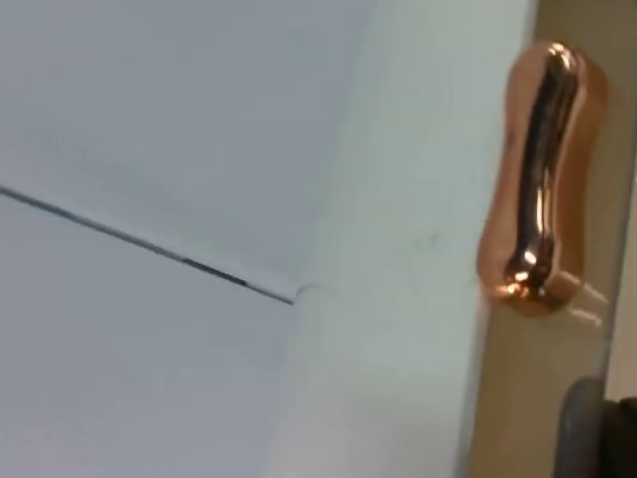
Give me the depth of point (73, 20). ~31.1 cm
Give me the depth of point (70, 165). ~32.5 cm
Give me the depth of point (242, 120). ~37.2 cm
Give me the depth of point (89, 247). ~34.0 cm
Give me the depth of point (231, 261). ~39.2 cm
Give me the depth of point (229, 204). ~38.0 cm
